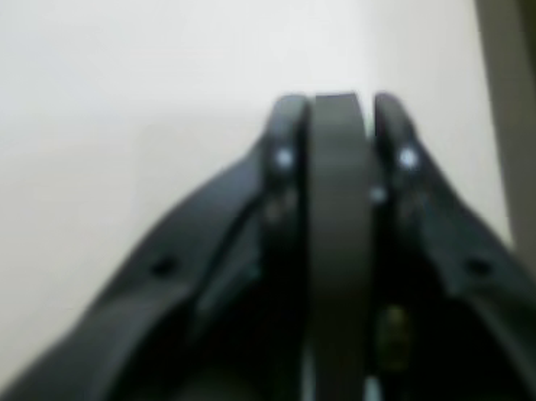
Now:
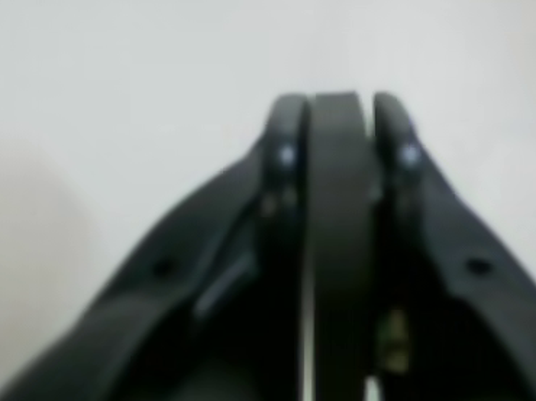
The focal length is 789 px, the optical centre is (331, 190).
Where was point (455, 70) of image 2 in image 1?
out of view
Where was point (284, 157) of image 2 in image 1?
on the gripper
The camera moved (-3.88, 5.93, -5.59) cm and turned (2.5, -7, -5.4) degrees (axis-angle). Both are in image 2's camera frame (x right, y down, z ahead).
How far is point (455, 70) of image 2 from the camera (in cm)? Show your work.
Match in image 1: out of view, so can't triangulate
Estimated depth ≈ 16.2 cm
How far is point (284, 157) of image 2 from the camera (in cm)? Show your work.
Match in image 1: it moves with the camera, so can't triangulate
Estimated depth ≈ 10.1 cm
